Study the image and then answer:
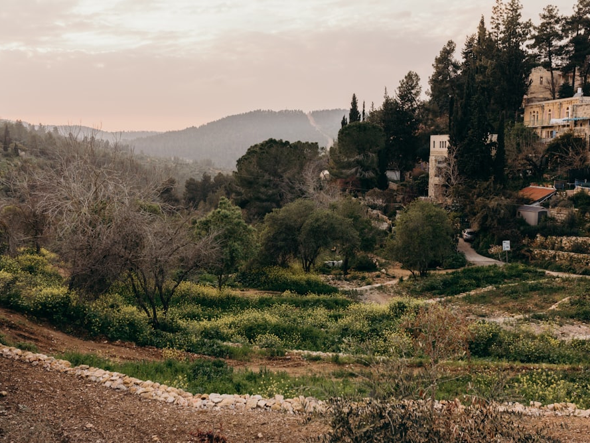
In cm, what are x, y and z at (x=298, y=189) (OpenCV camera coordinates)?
(29, -279, 4266)

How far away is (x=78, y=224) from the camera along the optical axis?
53.6 ft

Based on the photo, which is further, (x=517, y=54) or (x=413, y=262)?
(x=517, y=54)

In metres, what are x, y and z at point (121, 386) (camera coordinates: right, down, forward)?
(-3.26, 3.10, 9.15)

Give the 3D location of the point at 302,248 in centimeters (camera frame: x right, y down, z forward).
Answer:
(41, 152, 2725)

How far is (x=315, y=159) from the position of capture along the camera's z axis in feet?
161

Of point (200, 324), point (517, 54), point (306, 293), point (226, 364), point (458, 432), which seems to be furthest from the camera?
point (517, 54)

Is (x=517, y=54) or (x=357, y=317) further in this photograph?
(x=517, y=54)

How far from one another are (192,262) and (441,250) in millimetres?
15961

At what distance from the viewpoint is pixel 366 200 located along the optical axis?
141 feet

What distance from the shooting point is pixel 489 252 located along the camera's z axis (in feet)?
108

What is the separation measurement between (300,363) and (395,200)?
34015 mm

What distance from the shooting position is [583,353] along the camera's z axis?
13964mm

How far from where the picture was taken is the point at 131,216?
15.2 m

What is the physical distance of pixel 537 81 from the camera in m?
52.3

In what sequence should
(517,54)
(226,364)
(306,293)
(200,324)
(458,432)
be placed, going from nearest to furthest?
(458,432), (226,364), (200,324), (306,293), (517,54)

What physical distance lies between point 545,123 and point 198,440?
156 ft

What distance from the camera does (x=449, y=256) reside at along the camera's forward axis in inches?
1218

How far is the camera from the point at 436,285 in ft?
80.7

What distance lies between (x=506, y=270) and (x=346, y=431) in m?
23.9

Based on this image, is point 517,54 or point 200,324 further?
point 517,54

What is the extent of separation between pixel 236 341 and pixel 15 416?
7097mm

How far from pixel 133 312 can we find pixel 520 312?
15.1 m
